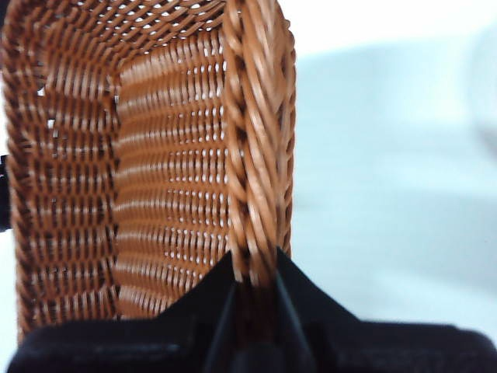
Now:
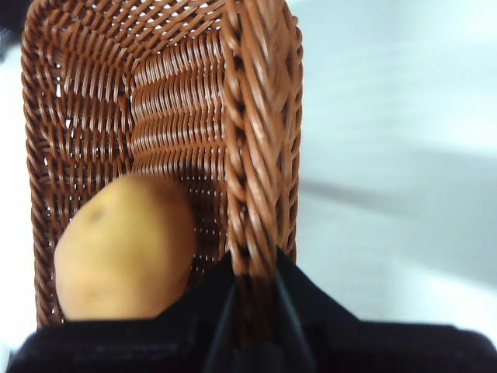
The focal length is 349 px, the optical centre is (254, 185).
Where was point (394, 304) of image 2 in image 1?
hidden
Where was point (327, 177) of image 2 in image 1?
hidden
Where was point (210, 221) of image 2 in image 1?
moved
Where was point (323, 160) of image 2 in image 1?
hidden
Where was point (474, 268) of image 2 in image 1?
[327, 224]
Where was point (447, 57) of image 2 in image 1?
[320, 102]
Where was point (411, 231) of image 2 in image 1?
[295, 204]
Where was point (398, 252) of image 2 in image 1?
hidden
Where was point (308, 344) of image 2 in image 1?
on the gripper
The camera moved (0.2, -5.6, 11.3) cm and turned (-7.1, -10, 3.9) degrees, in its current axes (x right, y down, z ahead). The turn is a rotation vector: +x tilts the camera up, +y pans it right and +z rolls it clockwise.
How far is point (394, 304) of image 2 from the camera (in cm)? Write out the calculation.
Same point in image 1: hidden, so can't triangulate
Depth: about 21.7 cm
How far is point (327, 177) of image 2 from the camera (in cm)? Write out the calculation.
Same point in image 1: hidden, so can't triangulate
Depth: about 25.5 cm
